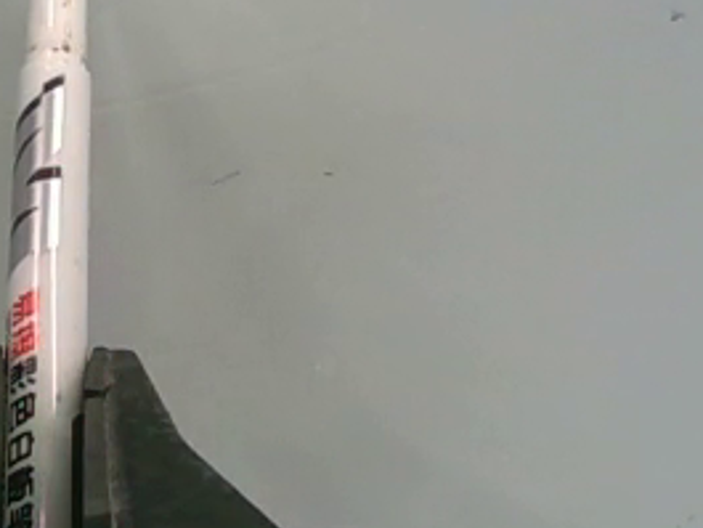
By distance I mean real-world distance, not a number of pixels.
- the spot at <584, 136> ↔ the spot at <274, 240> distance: 5.0 centimeters
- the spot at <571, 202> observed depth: 17.3 centimeters
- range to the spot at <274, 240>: 18.6 centimeters
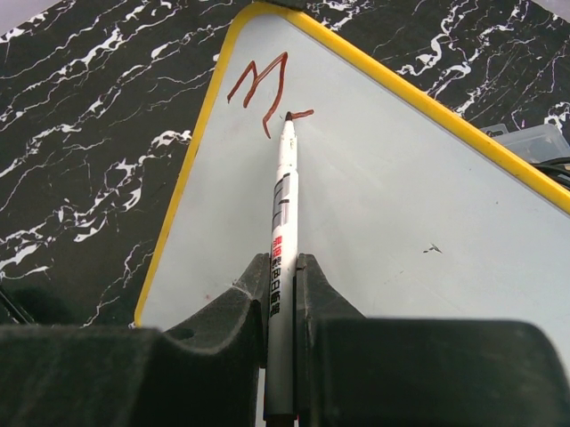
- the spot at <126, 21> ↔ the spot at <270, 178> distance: 41.0 centimeters
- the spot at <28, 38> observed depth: 47.3 centimeters
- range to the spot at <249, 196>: 20.8 centimeters
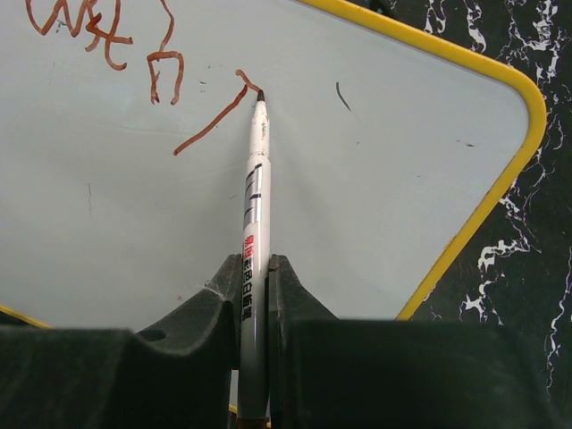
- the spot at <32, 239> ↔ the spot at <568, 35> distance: 62.7 centimeters
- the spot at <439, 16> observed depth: 47.2 centimeters
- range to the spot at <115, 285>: 24.9 centimeters
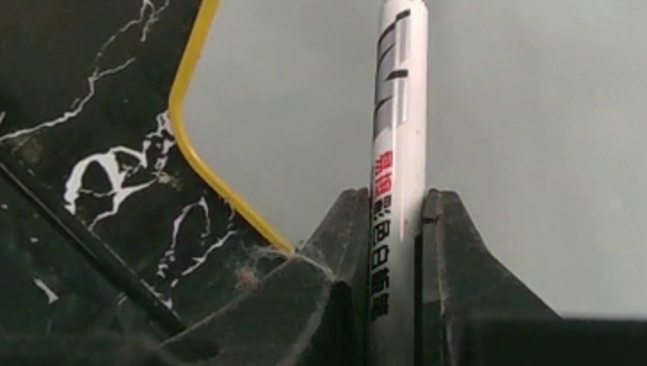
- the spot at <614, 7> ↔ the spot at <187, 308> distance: 21.9 centimeters
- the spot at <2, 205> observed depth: 34.5 centimeters
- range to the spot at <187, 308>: 33.1 centimeters
